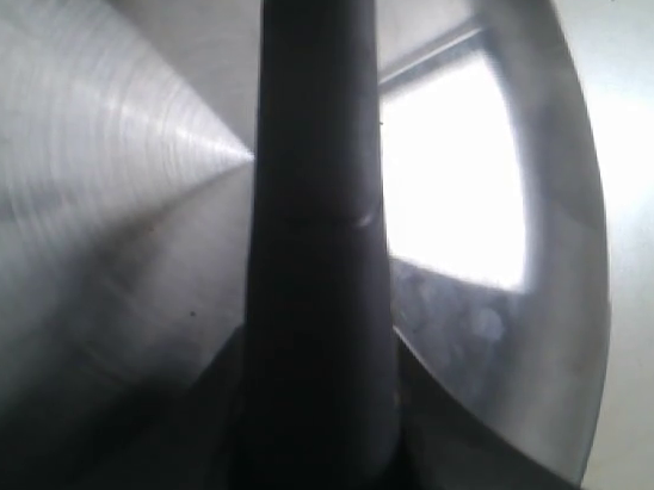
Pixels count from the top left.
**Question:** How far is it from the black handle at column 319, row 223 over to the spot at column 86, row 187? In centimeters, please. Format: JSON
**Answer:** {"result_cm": 7.0}

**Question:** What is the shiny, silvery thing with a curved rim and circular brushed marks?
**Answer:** A round metal object, like a pan or lid

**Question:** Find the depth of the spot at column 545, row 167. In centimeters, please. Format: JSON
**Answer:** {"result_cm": 20.8}

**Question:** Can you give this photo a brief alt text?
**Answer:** Dark bar in front of shiny round metal

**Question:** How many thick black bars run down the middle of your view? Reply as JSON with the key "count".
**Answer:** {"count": 1}

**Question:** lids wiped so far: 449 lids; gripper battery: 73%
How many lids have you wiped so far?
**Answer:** 449 lids

